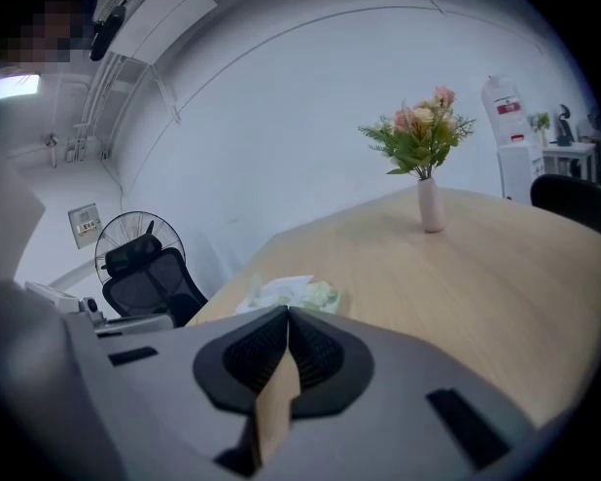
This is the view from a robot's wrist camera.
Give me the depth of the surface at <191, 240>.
About 1272 millimetres
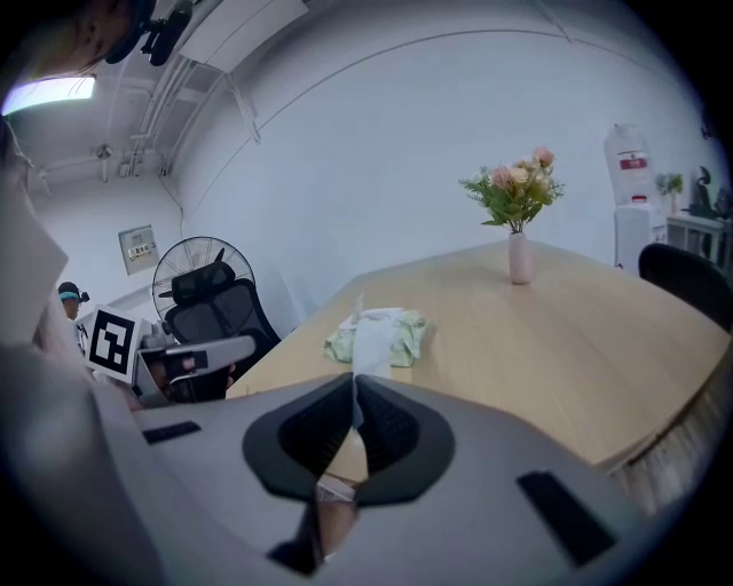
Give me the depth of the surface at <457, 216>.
About 816 millimetres
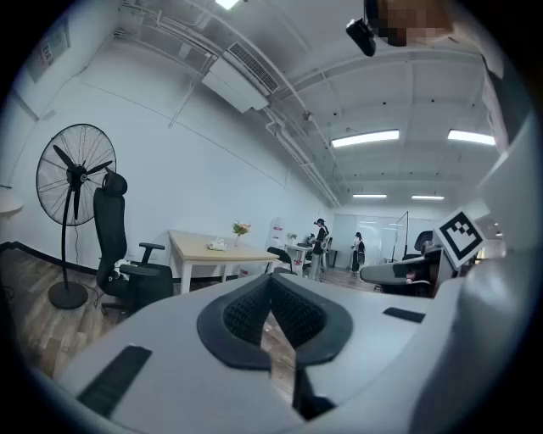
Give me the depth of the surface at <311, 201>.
About 4374 millimetres
